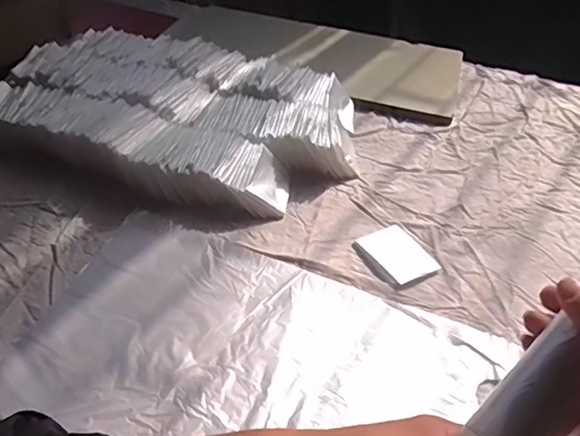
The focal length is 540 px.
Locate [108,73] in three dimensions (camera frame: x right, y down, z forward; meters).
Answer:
(-0.262, -0.207, 0.770)

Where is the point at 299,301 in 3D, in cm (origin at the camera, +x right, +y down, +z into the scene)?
(1.1, 9.2, 59.1)

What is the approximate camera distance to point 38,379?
0.486 meters

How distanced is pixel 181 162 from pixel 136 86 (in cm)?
16.4

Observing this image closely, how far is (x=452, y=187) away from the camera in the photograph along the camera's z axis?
29.84 inches

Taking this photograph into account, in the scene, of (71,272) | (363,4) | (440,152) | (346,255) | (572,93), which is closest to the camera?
(71,272)

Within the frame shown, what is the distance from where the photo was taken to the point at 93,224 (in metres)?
0.649

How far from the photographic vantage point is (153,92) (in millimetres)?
749

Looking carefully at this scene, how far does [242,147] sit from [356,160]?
172 mm

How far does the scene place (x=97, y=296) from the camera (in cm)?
56.4

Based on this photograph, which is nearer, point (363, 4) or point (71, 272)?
point (71, 272)

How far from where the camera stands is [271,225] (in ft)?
2.213

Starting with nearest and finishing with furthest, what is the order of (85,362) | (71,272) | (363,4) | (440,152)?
(85,362) → (71,272) → (440,152) → (363,4)

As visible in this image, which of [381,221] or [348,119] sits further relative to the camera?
[348,119]

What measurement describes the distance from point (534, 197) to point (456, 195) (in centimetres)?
10.3

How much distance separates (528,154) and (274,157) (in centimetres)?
37.6

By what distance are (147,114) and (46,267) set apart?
0.245 m

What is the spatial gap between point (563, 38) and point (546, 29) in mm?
96

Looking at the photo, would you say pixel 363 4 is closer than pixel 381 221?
No

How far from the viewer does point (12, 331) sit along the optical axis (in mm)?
517

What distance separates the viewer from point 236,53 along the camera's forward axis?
0.838 m

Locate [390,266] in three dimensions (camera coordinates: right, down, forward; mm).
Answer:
(117, 57, 638)

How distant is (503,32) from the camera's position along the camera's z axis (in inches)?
74.03
